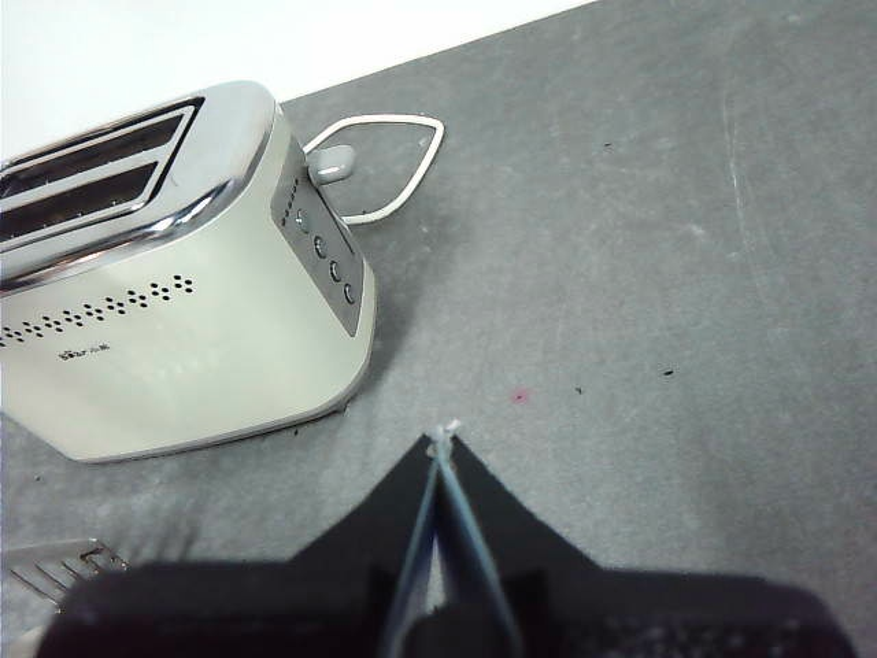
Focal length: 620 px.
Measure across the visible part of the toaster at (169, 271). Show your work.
Real span ≈ 21.5 cm
Edges: (129, 117), (214, 442)
Span in pixels = √((214 − 129)² + (442 − 117)²) = 336 px
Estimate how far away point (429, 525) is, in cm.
10.9
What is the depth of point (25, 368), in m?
0.354
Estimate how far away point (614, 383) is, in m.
0.370
